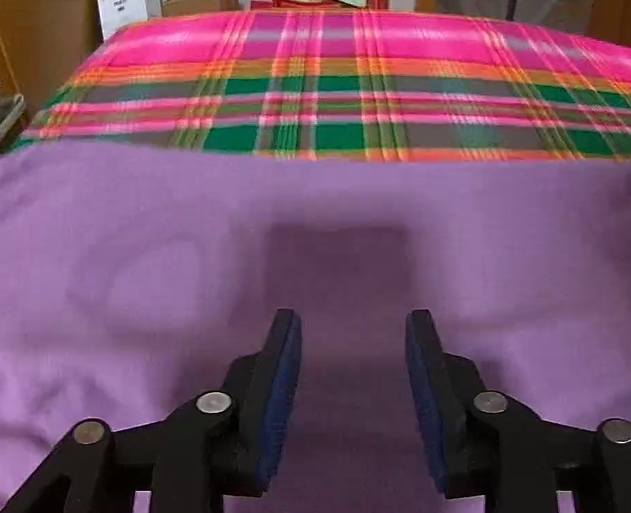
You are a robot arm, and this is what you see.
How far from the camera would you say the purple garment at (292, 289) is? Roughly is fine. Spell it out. Twenty centimetres
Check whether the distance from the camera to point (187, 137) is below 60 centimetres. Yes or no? Yes
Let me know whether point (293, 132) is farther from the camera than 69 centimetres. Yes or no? No
